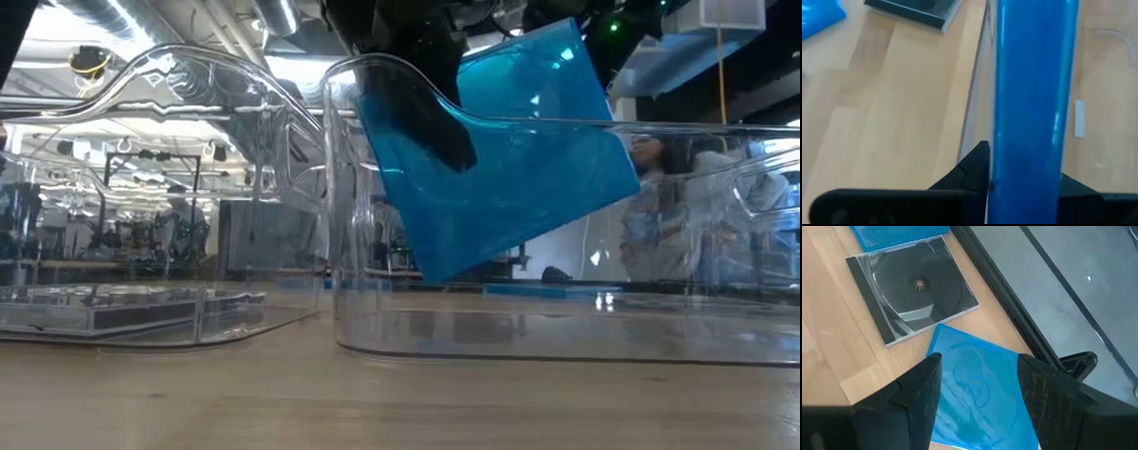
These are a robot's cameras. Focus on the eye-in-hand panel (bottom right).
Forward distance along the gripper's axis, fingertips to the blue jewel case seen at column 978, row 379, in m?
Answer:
Around 0.149 metres forward.
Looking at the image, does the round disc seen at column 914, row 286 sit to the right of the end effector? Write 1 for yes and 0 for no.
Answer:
0
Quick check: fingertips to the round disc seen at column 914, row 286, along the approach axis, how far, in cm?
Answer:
About 20.5 centimetres along the axis.
